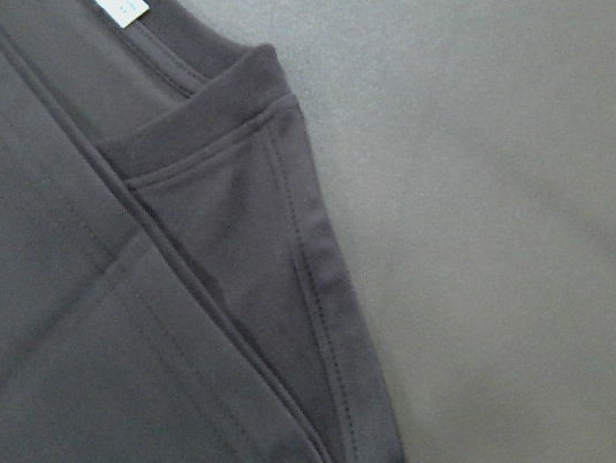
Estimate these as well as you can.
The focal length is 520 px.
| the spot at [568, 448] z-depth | 14.4 cm |
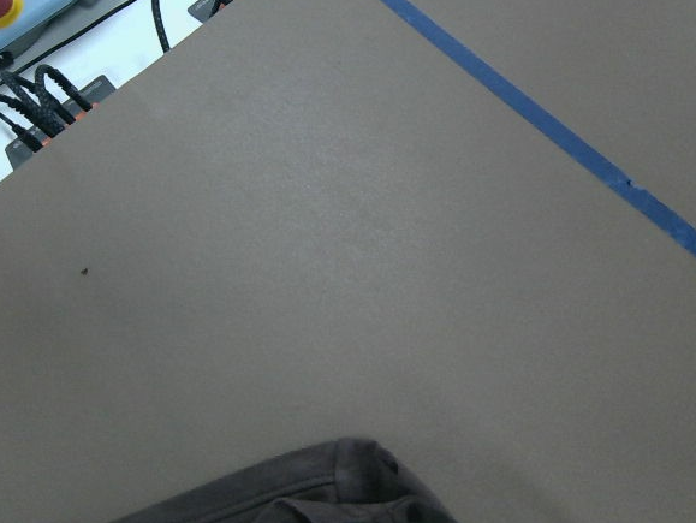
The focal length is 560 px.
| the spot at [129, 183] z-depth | 28.9 cm |
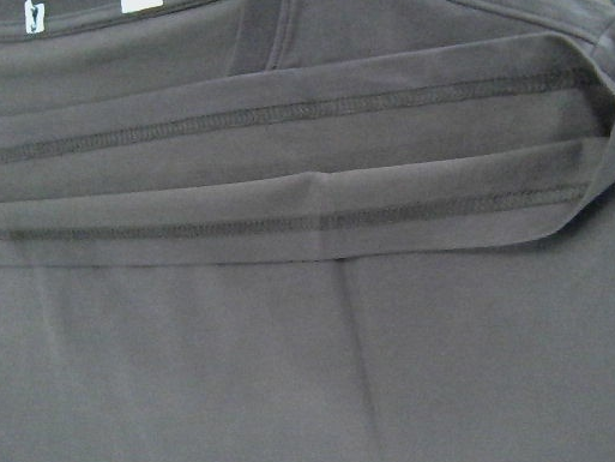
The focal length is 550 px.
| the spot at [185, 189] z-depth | 26.0 cm |
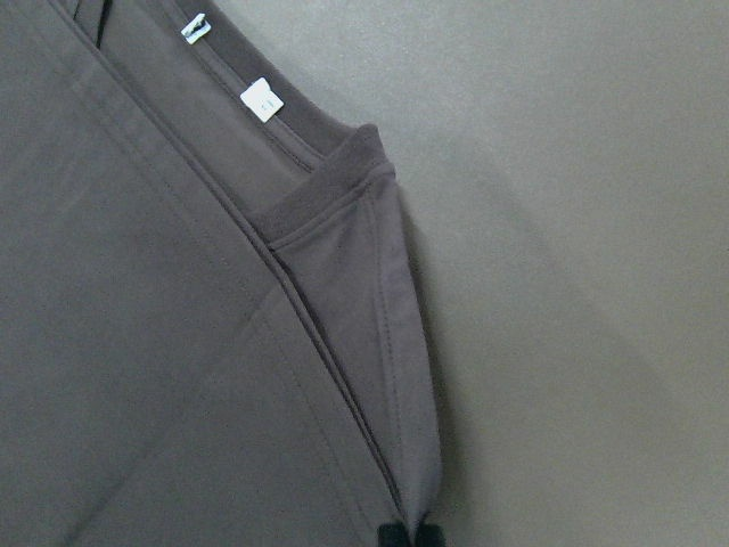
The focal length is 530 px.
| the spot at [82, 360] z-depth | 24.5 cm |
